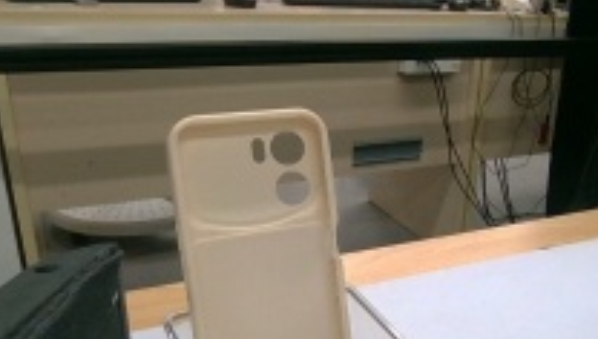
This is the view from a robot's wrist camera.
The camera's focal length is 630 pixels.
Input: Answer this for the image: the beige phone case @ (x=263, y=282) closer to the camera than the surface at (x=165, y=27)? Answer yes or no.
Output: yes
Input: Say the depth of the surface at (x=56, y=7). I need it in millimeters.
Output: 1362 mm
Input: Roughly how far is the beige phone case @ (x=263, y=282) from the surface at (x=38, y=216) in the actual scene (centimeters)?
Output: 126.5 cm
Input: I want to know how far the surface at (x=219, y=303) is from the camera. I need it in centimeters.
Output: 31.0 cm
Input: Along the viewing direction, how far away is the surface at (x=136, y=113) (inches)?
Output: 57.1 in
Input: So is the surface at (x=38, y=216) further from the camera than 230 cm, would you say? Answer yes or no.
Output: no
